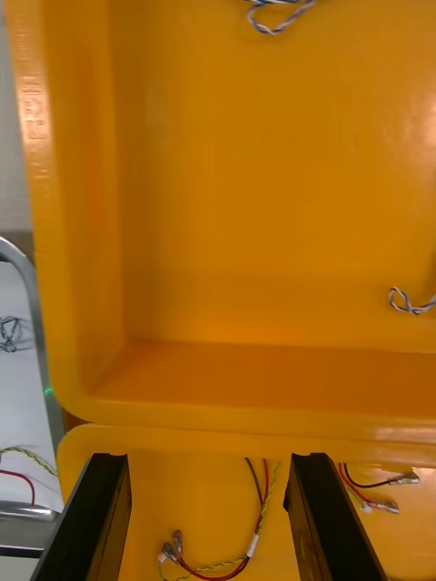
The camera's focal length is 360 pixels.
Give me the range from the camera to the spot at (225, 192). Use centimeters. Roughly 21.5 centimeters from the viewpoint.
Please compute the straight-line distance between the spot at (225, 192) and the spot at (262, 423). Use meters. Approximately 0.133 meters.
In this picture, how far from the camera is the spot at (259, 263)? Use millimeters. That's 226 millimeters.
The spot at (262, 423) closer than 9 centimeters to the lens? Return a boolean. false
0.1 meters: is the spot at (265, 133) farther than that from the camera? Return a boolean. true
